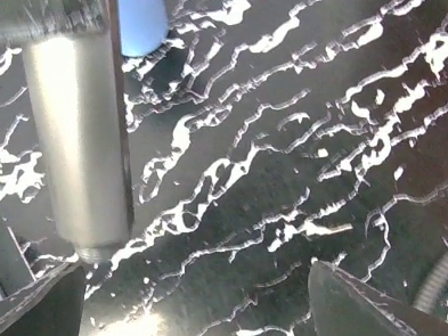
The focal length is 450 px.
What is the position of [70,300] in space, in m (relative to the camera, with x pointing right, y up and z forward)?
(-0.045, -0.039, 0.125)

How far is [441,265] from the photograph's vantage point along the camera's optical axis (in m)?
0.32

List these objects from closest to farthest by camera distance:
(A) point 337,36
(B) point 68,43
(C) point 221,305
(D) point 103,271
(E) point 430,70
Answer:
(B) point 68,43, (C) point 221,305, (D) point 103,271, (E) point 430,70, (A) point 337,36

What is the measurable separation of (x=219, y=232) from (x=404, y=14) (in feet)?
0.82

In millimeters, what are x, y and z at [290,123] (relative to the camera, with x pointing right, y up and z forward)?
(55, 37, 386)

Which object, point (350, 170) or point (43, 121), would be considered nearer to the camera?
point (43, 121)

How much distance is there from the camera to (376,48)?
0.40 meters

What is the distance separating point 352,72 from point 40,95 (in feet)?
1.01

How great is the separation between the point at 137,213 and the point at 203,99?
11.9 centimetres

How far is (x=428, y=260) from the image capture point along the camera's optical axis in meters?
0.32

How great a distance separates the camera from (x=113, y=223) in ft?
0.54

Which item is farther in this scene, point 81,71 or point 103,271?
point 103,271

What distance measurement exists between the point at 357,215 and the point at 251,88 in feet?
0.48

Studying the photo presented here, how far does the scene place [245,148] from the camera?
1.258 feet

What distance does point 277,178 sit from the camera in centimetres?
36.8

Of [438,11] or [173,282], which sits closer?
[173,282]

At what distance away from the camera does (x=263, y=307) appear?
32.7 cm

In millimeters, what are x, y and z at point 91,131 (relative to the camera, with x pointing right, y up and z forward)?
(-44, 12, 148)

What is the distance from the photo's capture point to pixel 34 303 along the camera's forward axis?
99mm

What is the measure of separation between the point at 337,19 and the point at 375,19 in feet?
0.11

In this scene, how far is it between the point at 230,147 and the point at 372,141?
11.4cm

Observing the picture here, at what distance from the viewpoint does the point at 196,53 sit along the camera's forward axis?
1.421 feet

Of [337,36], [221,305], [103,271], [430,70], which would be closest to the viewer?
[221,305]
